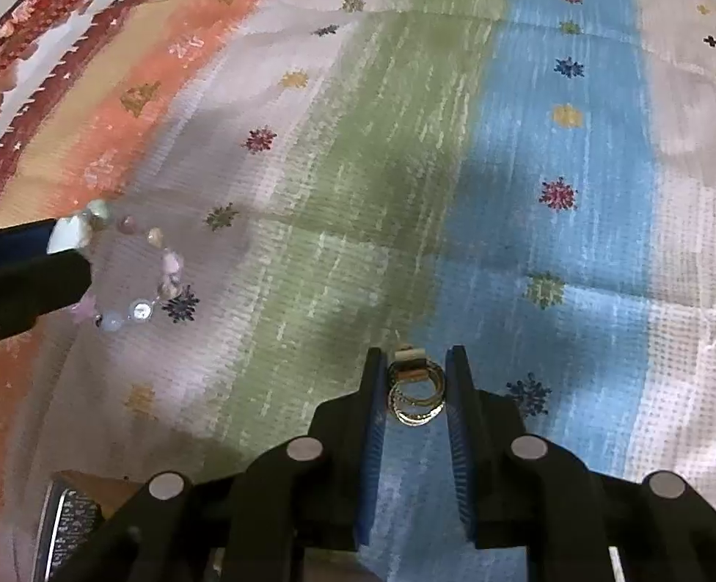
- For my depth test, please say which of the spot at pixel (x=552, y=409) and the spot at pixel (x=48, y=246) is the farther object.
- The spot at pixel (x=552, y=409) is deeper.
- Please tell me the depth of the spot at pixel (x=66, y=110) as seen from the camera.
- Estimated at 34.9 cm.
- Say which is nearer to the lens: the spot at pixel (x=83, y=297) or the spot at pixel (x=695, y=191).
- The closer one is the spot at pixel (x=83, y=297).
